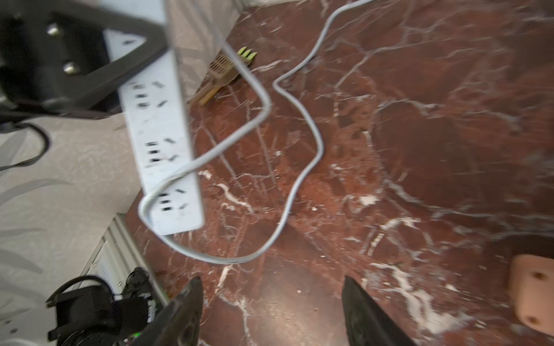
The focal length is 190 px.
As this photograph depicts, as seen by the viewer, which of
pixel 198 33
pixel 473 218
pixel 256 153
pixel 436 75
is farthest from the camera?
pixel 198 33

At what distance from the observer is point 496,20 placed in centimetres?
27.0

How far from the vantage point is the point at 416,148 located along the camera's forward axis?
0.881ft

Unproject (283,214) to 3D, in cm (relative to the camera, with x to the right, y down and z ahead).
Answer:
(2.2, 6.5, 33.1)

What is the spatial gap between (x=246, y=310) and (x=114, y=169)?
51.3 centimetres

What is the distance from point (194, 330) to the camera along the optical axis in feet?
0.278

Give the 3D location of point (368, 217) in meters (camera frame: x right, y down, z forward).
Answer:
(0.136, 0.056, 0.270)

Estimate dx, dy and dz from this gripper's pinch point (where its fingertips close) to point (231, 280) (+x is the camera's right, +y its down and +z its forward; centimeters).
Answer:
(-6.8, 12.1, 24.4)

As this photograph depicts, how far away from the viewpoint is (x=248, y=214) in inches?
14.35

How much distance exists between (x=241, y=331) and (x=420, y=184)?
32.9 cm

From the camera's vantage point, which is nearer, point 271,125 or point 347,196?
point 347,196

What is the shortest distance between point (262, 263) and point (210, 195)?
0.603 feet

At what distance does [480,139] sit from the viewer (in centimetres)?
23.9

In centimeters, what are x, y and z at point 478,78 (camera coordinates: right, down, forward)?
(27.8, -12.0, 25.9)

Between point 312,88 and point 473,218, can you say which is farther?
point 312,88

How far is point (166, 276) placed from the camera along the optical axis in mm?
415

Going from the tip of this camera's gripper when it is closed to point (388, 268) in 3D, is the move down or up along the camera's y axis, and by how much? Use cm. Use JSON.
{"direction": "down", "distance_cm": 5.9}

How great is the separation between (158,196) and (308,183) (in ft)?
0.737

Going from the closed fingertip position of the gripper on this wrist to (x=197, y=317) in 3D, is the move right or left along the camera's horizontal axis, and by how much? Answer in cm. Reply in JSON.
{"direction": "left", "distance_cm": 3.4}

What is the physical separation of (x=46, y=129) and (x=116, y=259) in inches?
12.87

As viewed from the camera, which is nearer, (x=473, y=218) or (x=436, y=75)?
(x=473, y=218)

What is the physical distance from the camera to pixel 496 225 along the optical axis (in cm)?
21.0

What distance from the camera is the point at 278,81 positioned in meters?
0.435

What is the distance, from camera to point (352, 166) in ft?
0.989

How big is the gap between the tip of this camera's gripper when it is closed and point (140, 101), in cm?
16.2

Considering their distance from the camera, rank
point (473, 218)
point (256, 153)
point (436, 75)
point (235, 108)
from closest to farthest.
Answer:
point (473, 218)
point (436, 75)
point (256, 153)
point (235, 108)

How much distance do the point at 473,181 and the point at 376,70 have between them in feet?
0.690
